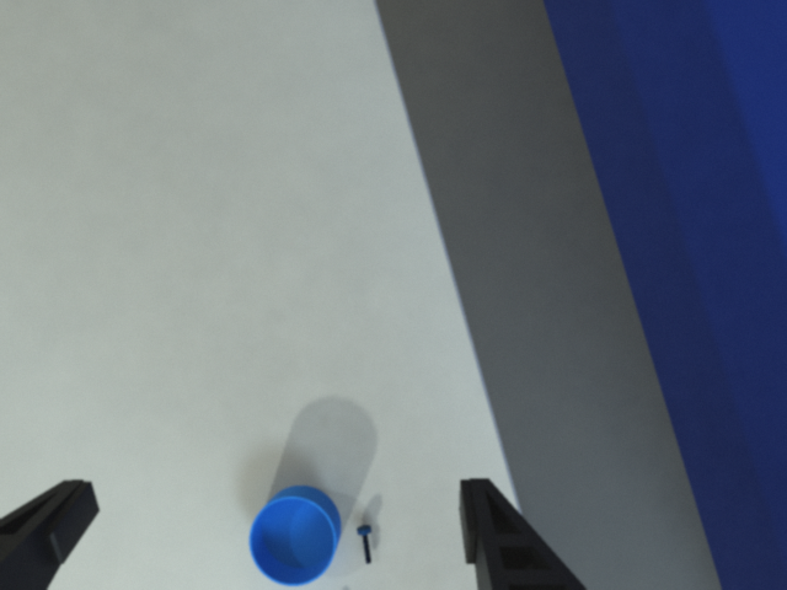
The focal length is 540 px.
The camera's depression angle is 86 degrees.
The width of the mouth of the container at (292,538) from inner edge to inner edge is 53 mm.
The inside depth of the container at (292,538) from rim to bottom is 22 mm.
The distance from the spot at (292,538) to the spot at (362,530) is 49 mm.
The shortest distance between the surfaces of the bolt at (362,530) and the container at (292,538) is 11 mm.
